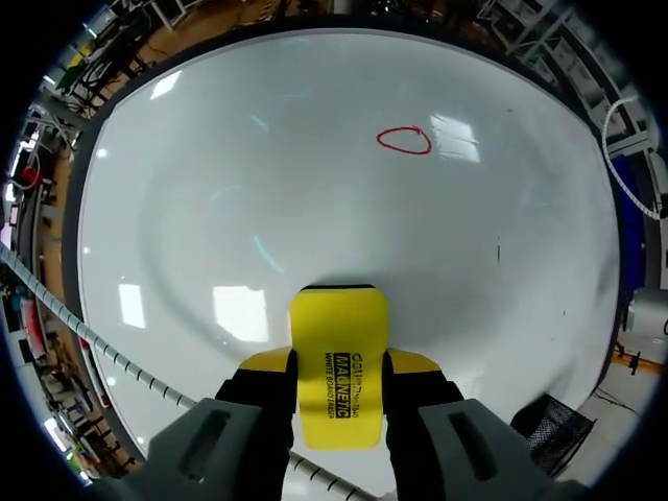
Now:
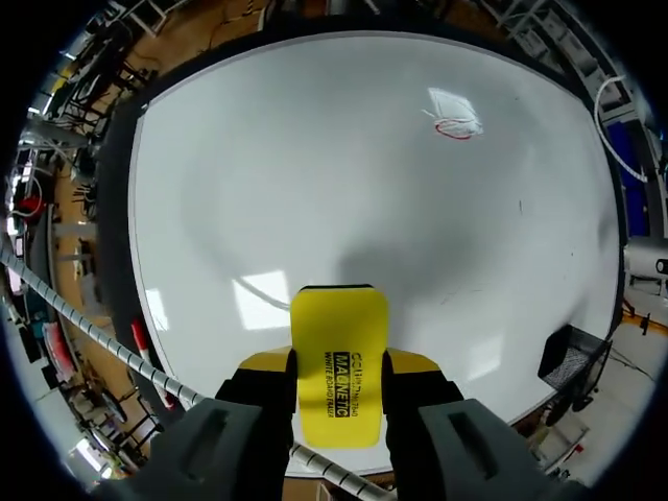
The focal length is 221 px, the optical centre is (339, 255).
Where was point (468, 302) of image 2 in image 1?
hidden
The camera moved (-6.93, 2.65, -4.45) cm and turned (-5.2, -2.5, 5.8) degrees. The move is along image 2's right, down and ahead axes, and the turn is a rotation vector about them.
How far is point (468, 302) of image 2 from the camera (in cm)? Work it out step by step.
Match in image 1: hidden, so can't triangulate
Estimated depth ≈ 18.0 cm
